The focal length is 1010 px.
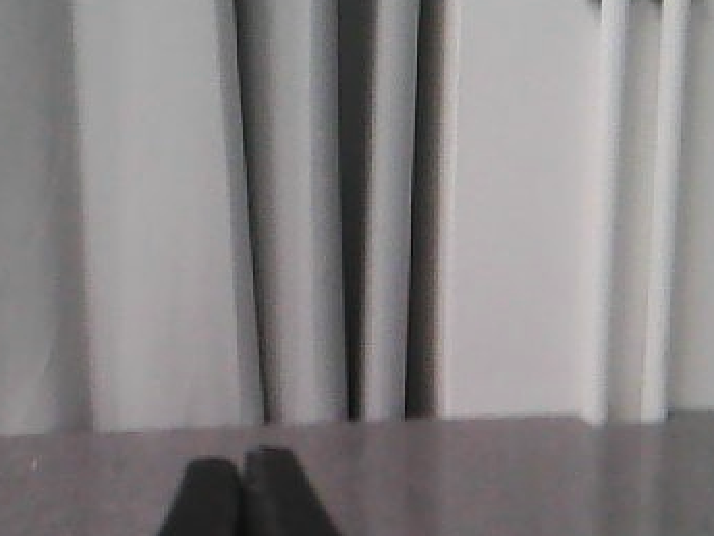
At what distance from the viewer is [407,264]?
81.6 cm

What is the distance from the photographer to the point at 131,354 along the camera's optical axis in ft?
2.57

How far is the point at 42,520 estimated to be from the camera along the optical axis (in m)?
0.62

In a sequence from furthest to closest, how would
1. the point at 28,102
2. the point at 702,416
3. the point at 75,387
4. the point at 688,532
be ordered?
the point at 702,416 > the point at 75,387 > the point at 28,102 > the point at 688,532

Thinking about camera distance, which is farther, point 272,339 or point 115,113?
point 272,339

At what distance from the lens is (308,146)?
2.531ft

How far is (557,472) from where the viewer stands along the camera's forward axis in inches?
28.26

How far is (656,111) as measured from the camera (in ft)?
2.63

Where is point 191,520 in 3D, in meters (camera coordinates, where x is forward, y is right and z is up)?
(0.095, -0.016, -0.024)

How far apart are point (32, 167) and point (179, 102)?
0.12 metres

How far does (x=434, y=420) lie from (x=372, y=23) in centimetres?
31.4

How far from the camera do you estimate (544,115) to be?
793 millimetres

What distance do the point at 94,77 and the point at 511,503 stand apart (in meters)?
0.42

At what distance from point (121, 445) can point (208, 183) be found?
20.5cm

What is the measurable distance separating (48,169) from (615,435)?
1.550 feet

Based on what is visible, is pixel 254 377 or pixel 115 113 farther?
pixel 254 377

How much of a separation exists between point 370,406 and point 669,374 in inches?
9.50

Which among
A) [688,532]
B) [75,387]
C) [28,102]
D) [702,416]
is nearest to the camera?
[688,532]

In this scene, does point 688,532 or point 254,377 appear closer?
point 688,532

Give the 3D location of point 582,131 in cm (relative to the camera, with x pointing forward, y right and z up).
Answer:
(80.0, 17.1, 10.4)

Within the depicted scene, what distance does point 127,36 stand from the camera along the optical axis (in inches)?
28.84

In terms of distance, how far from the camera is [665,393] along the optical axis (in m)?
0.85

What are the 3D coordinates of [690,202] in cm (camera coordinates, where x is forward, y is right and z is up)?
(82.6, 25.7, 5.1)
